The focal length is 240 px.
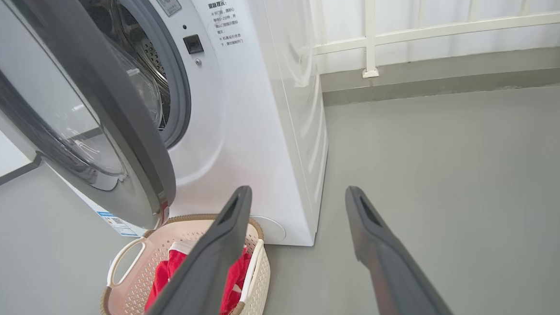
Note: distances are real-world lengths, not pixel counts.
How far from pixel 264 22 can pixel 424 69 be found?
3.164 feet

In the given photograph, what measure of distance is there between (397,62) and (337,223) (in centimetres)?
90.4

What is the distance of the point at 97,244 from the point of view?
0.748m

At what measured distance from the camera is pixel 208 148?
1.392 ft

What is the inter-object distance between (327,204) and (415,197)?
8.48 inches

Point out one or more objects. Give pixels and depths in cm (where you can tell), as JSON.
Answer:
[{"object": "blue label", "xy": [118, 223]}, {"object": "white railing", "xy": [367, 29], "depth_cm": 95.3}]

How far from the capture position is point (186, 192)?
1.648 feet

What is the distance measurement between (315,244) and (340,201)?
0.452 feet

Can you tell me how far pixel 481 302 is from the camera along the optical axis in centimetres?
36.2

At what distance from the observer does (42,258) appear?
761 mm

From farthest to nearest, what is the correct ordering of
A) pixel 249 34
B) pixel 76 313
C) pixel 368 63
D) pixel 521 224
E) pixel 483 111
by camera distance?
pixel 368 63 → pixel 483 111 → pixel 76 313 → pixel 521 224 → pixel 249 34

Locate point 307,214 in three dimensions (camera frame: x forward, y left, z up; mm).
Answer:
(469, -53, -114)

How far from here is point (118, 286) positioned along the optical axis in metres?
0.452

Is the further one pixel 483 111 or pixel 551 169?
pixel 483 111

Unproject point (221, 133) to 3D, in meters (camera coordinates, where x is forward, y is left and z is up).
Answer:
(0.390, 0.096, 0.038)

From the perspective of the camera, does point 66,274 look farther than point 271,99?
Yes

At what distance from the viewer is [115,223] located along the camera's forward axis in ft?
2.182

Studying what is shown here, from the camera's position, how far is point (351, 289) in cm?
43.9
